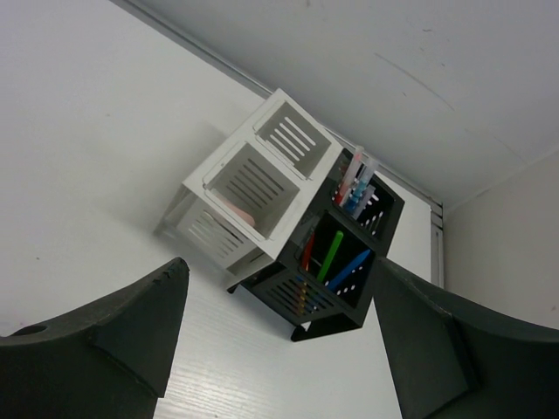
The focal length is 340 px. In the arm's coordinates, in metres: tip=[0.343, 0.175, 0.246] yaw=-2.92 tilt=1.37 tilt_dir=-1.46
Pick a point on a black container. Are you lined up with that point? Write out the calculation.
Black container: at (345, 253)
Going straight down, the gripper lands at: (158, 342)
Gap right in the picture ≈ 0.178 m
Gap up in the picture ≈ 0.096 m
Picture right, in the arm's axes = (cos(yaw), sin(yaw)) = (cos(-2.92), sin(-2.92)) = (-0.976, -0.220)
Picture up, in the arm's axes = (-sin(yaw), cos(yaw)) = (0.220, -0.976)
Move = gap right × picture right + gap up × picture up = 0.178 × (-0.976, -0.220) + 0.096 × (0.220, -0.976) = (-0.153, -0.133) m
New position = tip + move = (0.343, 0.175) + (-0.153, -0.133) = (0.190, 0.042) m
Distance to move = √((-0.153)² + (-0.133)²) = 0.203 m
Lined up (within 0.02 m)? 0.203 ≥ 0.02, so no
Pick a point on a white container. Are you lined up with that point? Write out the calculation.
White container: at (254, 187)
Going straight down, the gripper lands at: (158, 342)
Gap right in the picture ≈ 0.065 m
Gap up in the picture ≈ 0.161 m
Picture right, in the arm's axes = (cos(yaw), sin(yaw)) = (cos(-2.92), sin(-2.92)) = (-0.976, -0.220)
Picture up, in the arm's axes = (-sin(yaw), cos(yaw)) = (0.220, -0.976)
Move = gap right × picture right + gap up × picture up = 0.065 × (-0.976, -0.220) + 0.161 × (0.220, -0.976) = (-0.028, -0.171) m
New position = tip + move = (0.343, 0.175) + (-0.028, -0.171) = (0.315, 0.004) m
Distance to move = √((-0.028)² + (-0.171)²) = 0.173 m
Lined up (within 0.02 m)? 0.173 ≥ 0.02, so no
